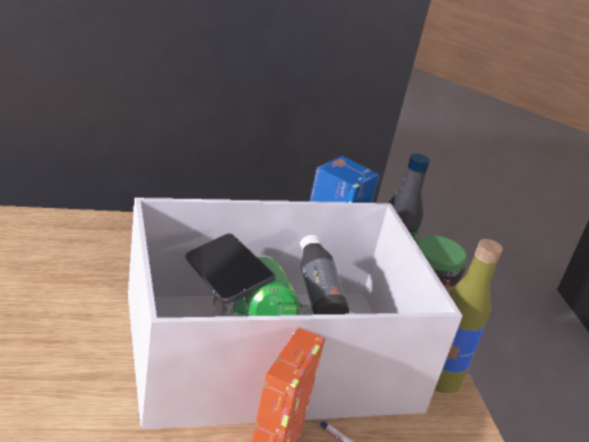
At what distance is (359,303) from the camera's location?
47.02 inches

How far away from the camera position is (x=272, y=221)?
43.20 inches

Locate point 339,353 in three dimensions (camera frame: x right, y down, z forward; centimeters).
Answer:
(5.5, 16.2, 91.7)

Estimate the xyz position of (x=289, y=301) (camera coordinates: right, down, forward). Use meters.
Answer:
(-0.006, 0.099, 0.929)

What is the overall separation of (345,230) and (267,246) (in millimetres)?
121

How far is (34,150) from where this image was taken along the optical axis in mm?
1348

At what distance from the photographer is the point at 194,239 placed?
42.58 inches

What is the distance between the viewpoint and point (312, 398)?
950mm

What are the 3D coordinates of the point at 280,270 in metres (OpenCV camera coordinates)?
(-0.019, 0.066, 1.009)

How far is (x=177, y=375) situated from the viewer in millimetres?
873

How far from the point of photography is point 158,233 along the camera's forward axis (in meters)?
1.06

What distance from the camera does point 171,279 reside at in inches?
43.74

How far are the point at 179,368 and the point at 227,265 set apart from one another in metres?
0.17

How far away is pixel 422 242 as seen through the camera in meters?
1.12
